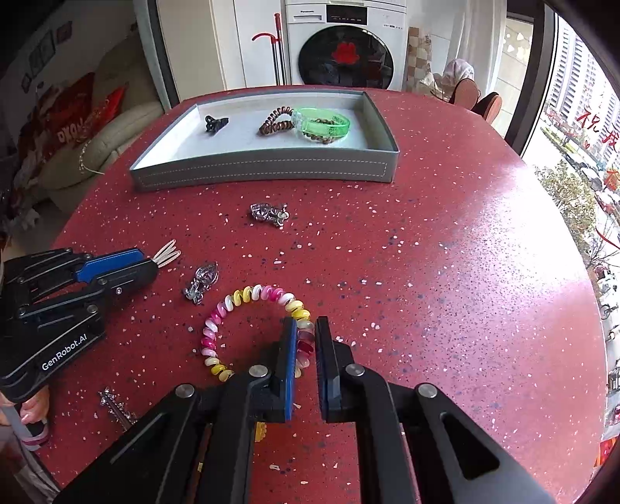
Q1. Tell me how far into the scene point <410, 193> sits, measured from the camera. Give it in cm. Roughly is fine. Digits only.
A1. 21

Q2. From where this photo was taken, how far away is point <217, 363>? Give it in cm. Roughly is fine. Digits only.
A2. 13

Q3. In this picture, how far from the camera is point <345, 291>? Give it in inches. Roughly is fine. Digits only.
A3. 6

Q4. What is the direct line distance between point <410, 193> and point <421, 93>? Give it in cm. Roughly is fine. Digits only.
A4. 105

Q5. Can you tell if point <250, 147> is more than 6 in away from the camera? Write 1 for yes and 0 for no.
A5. 1

